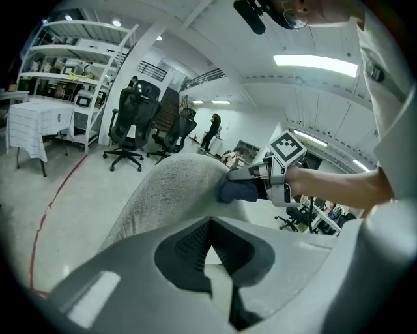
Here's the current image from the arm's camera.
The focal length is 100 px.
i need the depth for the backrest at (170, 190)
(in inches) I'd estimate 7.8 in.
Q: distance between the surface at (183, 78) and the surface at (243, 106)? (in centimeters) Straight line: 568.0 cm.
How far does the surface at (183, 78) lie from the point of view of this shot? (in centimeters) 564.5 cm, roughly.
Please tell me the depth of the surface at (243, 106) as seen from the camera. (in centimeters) I'd say 348.5 cm.
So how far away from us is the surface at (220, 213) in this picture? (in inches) I'd estimate 11.9 in.
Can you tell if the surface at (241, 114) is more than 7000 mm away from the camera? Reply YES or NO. NO
